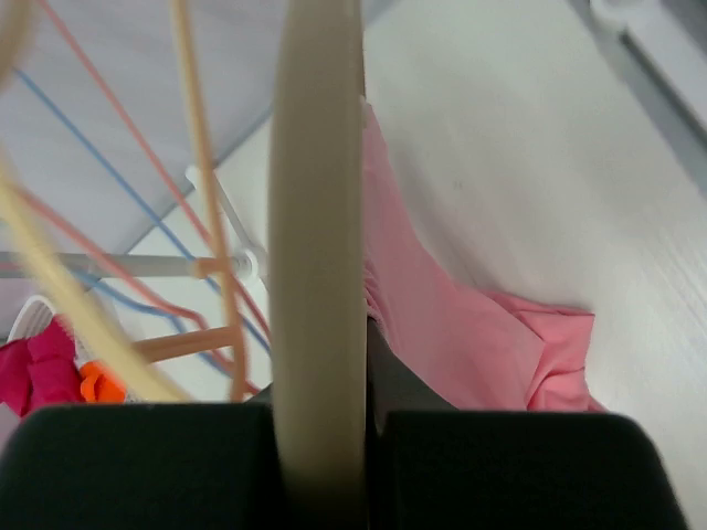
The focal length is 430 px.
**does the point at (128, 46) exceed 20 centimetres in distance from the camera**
Yes.

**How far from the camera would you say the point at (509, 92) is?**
The point at (509, 92) has a depth from the camera of 45.5 centimetres.

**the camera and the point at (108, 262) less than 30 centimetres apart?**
No.

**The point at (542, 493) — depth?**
In camera coordinates, the point at (542, 493) has a depth of 3.0 centimetres.

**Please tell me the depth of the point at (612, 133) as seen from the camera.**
Relative to the camera, the point at (612, 133) sits at a depth of 41.2 centimetres.

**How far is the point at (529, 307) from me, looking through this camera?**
The camera is separated from the point at (529, 307) by 44.8 centimetres.

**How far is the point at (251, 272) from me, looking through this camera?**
Measured from the camera, the point at (251, 272) is 60.0 centimetres away.

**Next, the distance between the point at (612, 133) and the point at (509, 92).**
The direct distance between the point at (612, 133) and the point at (509, 92) works out to 11.0 centimetres.

